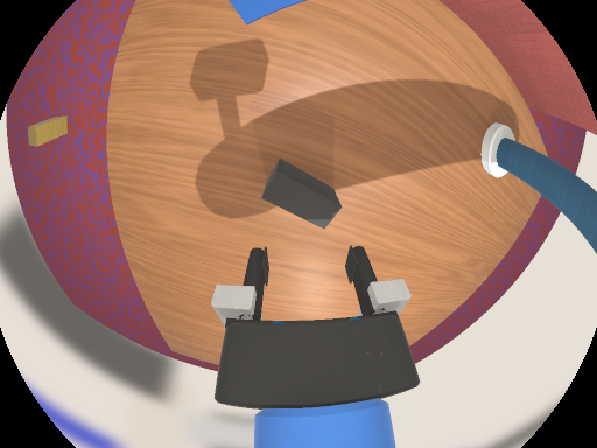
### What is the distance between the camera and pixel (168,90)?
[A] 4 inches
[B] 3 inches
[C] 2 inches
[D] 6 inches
[D]

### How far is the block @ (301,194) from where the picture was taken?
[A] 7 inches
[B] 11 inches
[A]

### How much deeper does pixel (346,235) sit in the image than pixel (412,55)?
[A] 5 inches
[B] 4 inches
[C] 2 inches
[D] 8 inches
[A]

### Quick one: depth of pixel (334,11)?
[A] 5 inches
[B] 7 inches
[A]

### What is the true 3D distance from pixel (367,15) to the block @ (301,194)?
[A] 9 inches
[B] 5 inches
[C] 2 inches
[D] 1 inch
[A]

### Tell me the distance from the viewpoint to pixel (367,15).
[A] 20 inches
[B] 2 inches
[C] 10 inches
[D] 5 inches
[D]

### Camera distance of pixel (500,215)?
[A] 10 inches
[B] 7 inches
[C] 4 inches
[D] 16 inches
[A]

